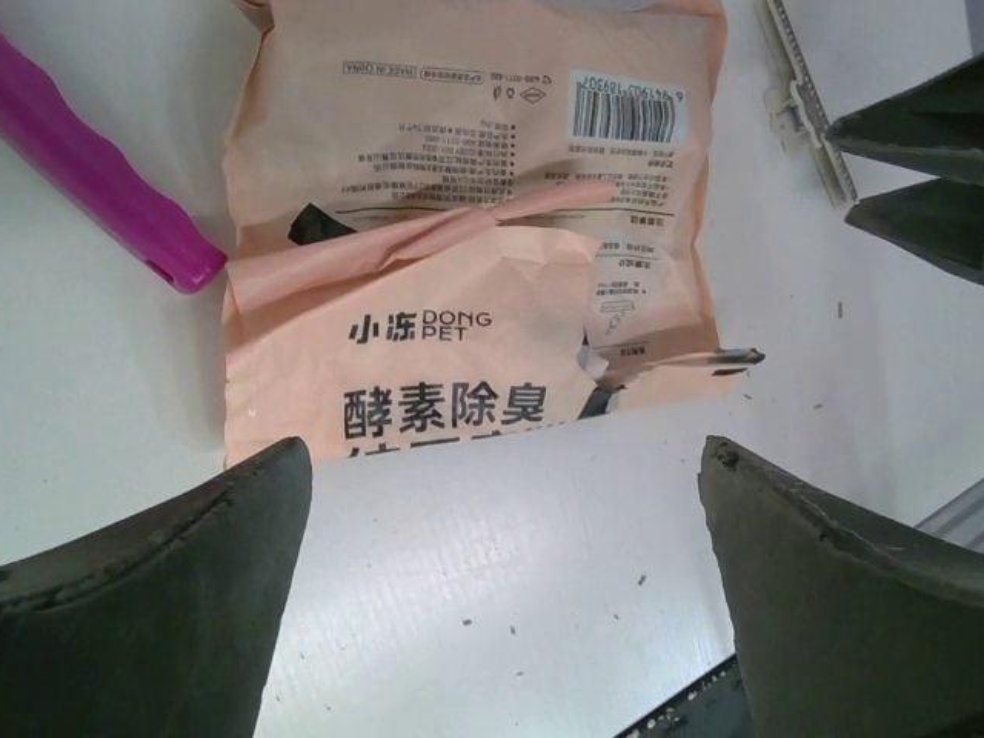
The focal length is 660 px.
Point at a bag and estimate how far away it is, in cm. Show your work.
Pixel: (471, 262)
Opposite edges: (227, 359), (588, 301)
Apparent span = √((588 − 227)² + (359 − 301)²) = 366 px
Real span ≈ 16.8 cm
Depth = focal length × real span / apparent span = 660 × 16.8 / 366 = 30.3 cm
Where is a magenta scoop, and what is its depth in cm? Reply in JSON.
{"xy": [56, 146], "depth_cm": 22.7}
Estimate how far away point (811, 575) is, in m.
0.094
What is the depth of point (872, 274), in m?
0.478
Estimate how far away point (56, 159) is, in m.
0.228
